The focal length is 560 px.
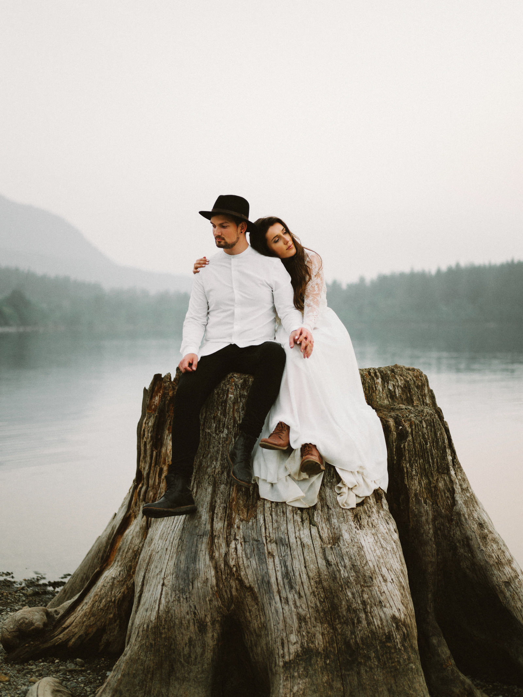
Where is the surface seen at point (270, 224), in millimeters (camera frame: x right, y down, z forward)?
(68, -931, 4227)

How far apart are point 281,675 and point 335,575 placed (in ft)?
1.88

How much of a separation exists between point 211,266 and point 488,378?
2084 centimetres

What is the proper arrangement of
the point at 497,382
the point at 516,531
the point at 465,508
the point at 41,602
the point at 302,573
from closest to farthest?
1. the point at 302,573
2. the point at 465,508
3. the point at 41,602
4. the point at 516,531
5. the point at 497,382

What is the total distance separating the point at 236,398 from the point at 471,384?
62.9 ft

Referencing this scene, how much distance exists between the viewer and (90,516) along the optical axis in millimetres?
7977

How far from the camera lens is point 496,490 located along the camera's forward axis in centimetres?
925

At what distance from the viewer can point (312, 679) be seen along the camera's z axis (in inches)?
114

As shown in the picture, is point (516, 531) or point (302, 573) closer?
point (302, 573)

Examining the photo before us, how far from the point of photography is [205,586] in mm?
3191

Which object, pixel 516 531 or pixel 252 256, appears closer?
pixel 252 256

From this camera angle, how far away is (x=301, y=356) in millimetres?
3590

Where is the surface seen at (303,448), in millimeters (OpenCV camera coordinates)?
(246, 593, 3314)

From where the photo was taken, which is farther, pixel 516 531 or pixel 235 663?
pixel 516 531

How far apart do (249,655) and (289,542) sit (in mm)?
709

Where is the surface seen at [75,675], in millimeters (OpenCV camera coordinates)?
(-1210, 2134, 3656)

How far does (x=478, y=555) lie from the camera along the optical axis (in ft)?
12.2

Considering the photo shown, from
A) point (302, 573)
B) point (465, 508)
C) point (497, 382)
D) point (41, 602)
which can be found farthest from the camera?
point (497, 382)

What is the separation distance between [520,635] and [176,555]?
2.28 m

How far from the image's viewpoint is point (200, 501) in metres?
3.44

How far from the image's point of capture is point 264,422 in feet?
11.4

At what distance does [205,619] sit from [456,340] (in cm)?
5525

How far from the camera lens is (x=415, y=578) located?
3.75 meters
